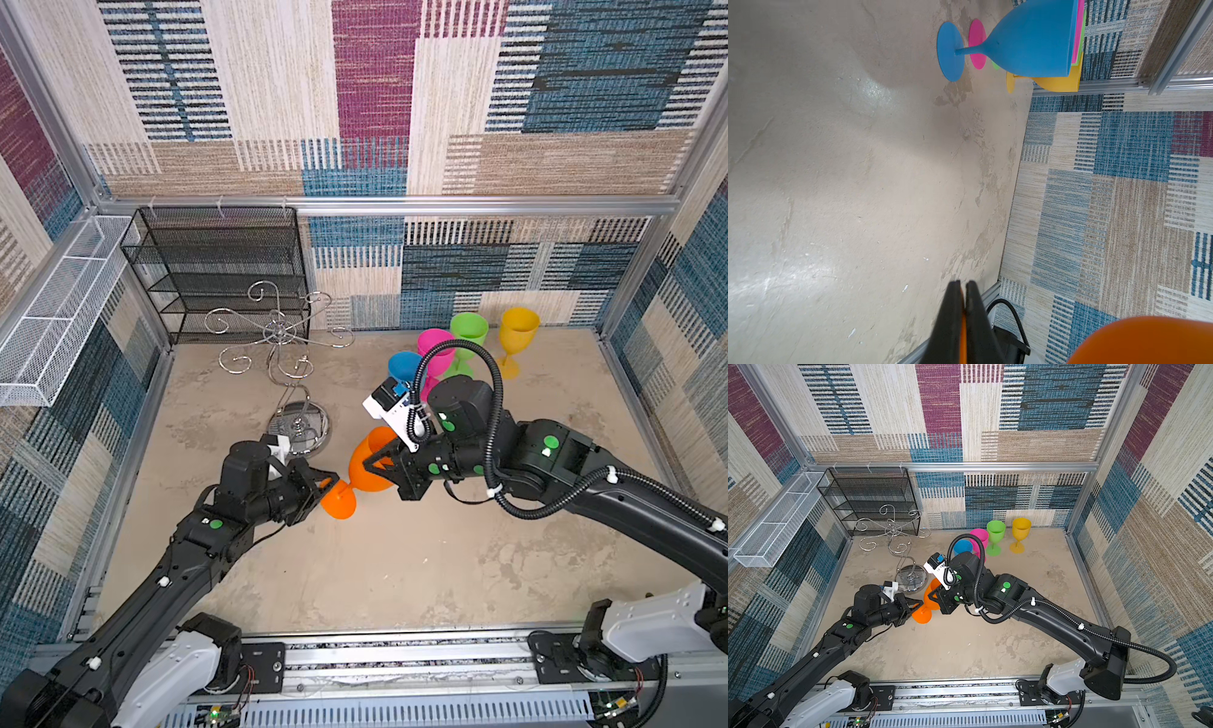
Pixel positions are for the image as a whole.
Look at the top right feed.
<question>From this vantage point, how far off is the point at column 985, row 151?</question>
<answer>Approximately 478 mm.</answer>
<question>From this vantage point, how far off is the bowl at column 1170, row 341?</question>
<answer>Approximately 96 mm.</answer>
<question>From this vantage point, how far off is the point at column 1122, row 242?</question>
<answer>Approximately 662 mm.</answer>
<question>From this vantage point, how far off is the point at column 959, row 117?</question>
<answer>Approximately 358 mm.</answer>
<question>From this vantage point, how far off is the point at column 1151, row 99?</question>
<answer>Approximately 691 mm.</answer>
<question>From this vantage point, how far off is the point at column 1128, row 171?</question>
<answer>Approximately 687 mm.</answer>
